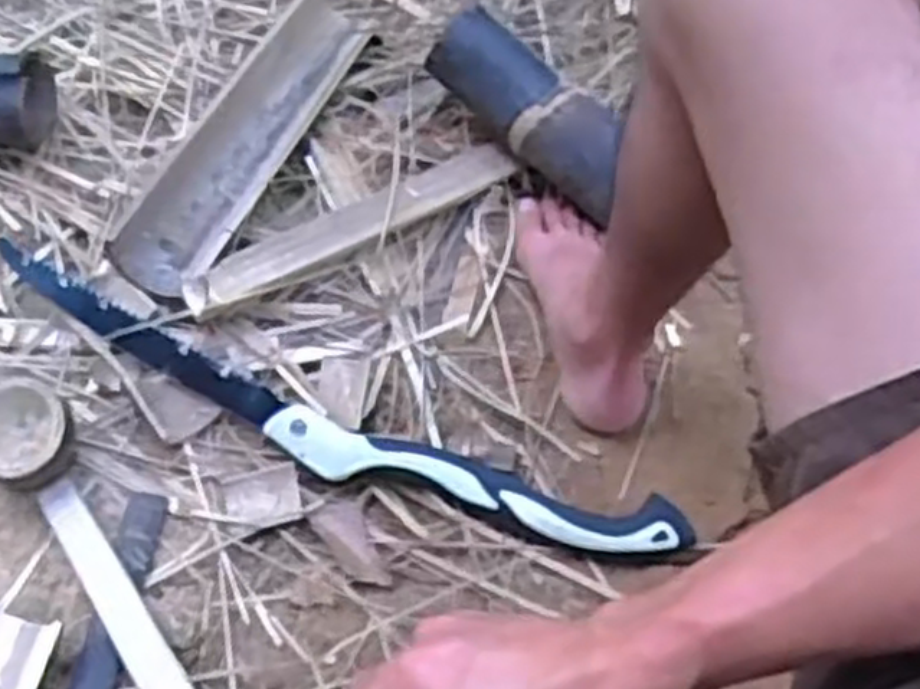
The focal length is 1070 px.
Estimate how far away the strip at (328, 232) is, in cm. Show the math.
Edges: (186, 303), (509, 161)
Real size ≈ 32.1 cm
Apparent size = √((509 - 186)² + (303 - 161)²) = 353 px
Distance from the camera = focal length · real size / apparent size = 1070 · 32.1 / 353 = 97.3 cm
